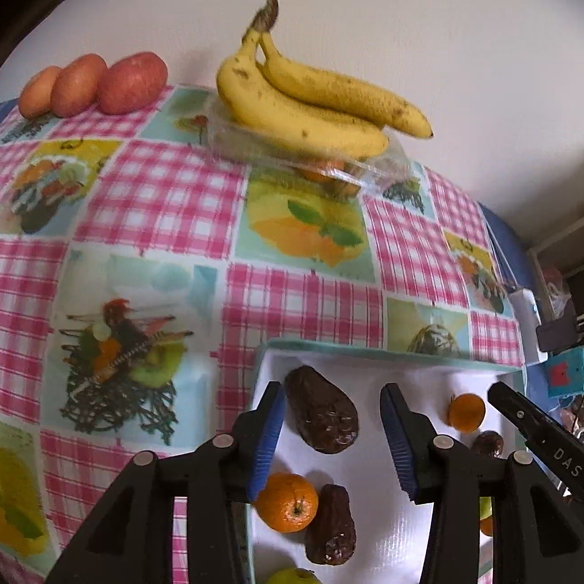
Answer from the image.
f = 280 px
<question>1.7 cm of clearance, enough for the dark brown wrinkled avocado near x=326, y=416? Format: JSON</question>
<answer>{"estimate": false}</answer>
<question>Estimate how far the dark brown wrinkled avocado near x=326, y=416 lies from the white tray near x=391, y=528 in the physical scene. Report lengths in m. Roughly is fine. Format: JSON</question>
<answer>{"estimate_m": 0.12}</answer>
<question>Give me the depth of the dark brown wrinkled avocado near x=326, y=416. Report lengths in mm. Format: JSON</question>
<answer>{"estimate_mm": 146}</answer>
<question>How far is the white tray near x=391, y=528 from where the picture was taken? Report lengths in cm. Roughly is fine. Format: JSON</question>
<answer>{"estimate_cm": 16}</answer>
